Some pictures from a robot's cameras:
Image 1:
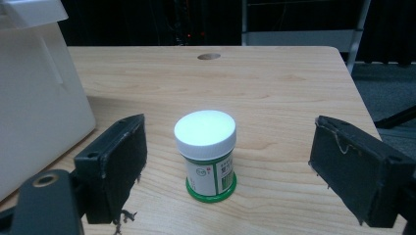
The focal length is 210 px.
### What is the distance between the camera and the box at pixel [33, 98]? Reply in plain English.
I'd estimate 17.8 centimeters.

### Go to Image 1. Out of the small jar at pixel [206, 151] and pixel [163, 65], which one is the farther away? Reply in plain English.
Pixel [163, 65] is more distant.

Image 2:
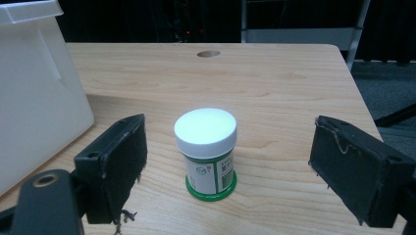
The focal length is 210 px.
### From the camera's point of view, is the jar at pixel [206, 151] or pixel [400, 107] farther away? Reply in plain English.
My answer is pixel [400, 107].

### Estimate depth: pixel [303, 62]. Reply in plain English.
Maybe 37.0 centimeters.

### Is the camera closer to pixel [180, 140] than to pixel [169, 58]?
yes

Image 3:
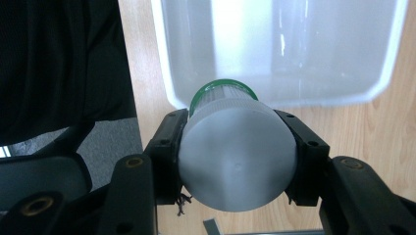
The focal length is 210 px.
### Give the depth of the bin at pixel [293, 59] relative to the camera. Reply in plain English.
I'd say 28.2 centimeters.

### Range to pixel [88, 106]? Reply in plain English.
33.7 centimeters.

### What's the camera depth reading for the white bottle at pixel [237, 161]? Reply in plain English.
About 7.5 centimeters.

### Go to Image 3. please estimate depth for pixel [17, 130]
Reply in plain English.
Depth: 30.9 centimeters.

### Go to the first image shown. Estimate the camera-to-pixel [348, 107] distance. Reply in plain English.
24.4 centimeters, roughly.

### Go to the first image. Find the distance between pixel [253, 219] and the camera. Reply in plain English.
Looks like 13.9 centimeters.

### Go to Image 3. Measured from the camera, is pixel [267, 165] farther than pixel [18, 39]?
no

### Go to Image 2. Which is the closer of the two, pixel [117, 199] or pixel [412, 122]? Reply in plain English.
Pixel [117, 199], I think.

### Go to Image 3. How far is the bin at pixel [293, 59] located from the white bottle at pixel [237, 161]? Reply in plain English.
24.9 centimeters or so.

